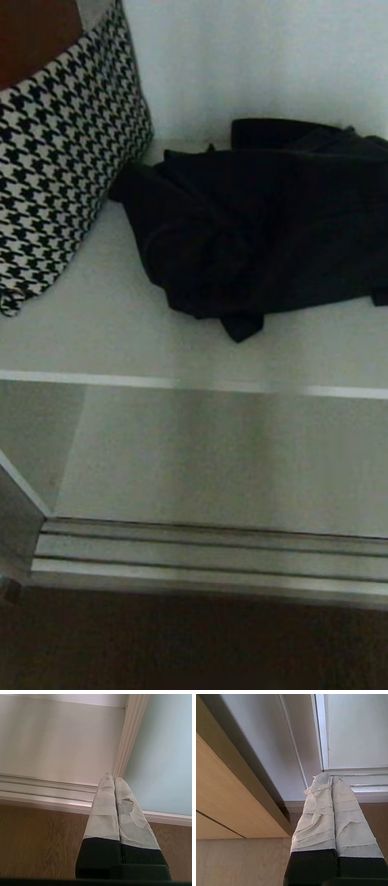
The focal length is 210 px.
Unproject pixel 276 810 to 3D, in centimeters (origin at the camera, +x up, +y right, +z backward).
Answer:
(-5.1, -3.9, -53.7)

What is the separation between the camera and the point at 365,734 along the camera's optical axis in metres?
0.762

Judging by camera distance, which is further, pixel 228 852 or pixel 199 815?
pixel 228 852

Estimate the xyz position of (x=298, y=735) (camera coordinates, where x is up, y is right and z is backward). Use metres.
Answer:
(0.108, 0.013, -0.411)

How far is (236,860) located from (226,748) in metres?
0.503

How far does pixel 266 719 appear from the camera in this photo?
0.366m

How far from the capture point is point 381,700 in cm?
81.4

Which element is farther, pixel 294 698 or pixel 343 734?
pixel 343 734

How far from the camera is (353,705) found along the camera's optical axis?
2.713 feet

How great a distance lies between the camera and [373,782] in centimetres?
68.4

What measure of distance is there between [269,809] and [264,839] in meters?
0.269

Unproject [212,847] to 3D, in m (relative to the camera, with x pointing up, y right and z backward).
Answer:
(-0.196, -0.267, -0.735)

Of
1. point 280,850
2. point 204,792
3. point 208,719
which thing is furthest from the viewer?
point 280,850

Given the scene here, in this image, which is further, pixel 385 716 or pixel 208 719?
pixel 385 716

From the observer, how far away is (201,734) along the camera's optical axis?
245 mm

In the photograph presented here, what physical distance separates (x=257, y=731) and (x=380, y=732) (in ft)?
1.784

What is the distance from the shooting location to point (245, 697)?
325 mm

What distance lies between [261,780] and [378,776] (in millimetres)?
392

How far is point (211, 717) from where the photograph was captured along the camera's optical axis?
26.5 centimetres

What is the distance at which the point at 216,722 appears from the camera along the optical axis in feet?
0.905

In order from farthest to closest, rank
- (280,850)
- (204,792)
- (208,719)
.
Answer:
1. (280,850)
2. (204,792)
3. (208,719)

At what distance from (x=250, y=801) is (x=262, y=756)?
110 millimetres

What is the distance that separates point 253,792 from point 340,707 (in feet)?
2.029
